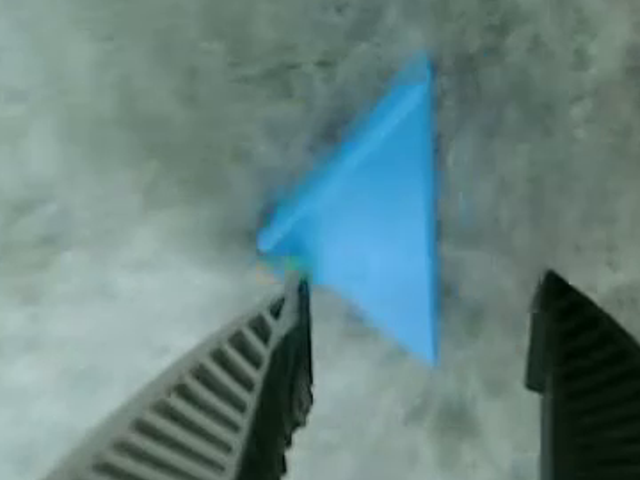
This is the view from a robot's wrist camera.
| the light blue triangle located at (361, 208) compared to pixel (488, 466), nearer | The light blue triangle located at (361, 208) |
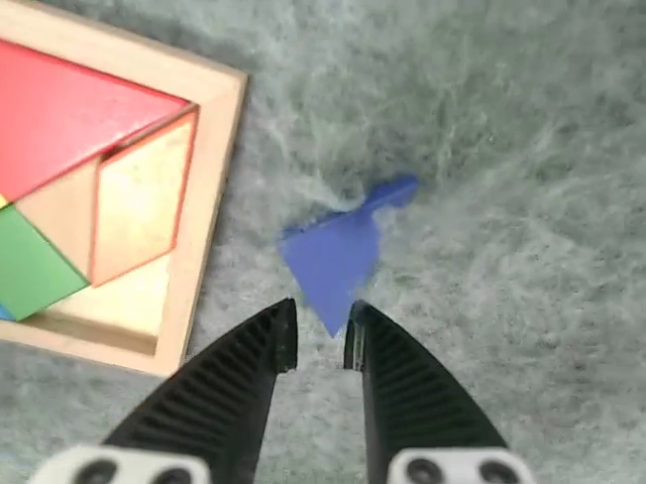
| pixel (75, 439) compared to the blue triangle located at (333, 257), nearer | The blue triangle located at (333, 257) |
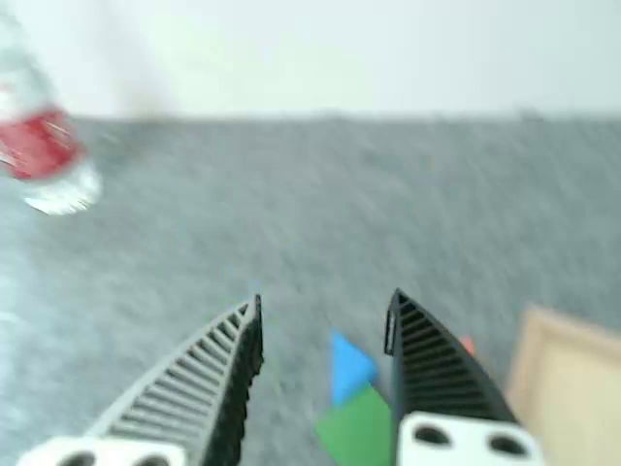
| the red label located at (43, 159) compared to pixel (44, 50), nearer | The red label located at (43, 159) |
